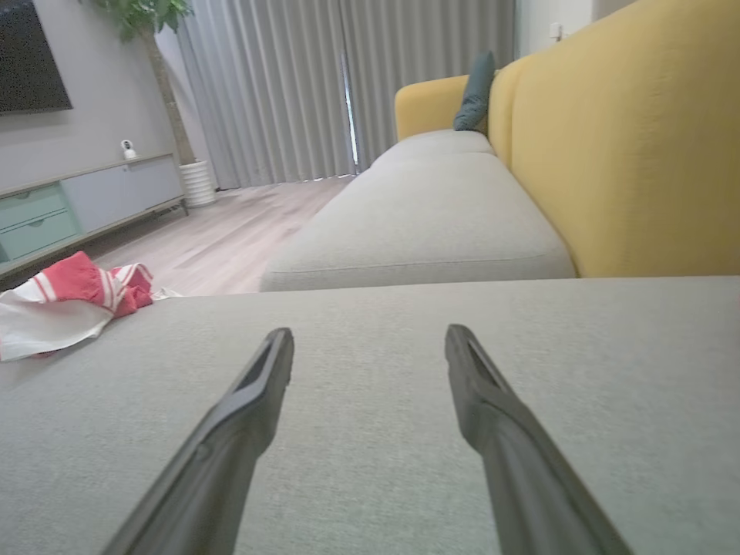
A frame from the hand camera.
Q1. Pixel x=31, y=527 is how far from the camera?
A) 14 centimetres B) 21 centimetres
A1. B)

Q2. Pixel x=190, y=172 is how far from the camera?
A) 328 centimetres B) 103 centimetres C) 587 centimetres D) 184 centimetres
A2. A)

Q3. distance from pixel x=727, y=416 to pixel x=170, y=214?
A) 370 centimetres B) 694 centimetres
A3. A)

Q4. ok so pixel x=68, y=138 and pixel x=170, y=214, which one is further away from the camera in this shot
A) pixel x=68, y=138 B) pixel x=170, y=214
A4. B)

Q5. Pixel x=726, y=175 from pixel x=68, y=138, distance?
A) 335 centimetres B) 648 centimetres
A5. A)

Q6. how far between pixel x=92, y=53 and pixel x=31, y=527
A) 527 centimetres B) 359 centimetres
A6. B)

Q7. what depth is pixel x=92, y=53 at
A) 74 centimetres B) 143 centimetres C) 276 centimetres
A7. C)

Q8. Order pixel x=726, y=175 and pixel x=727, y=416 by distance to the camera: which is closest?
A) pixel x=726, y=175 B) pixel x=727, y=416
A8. B)

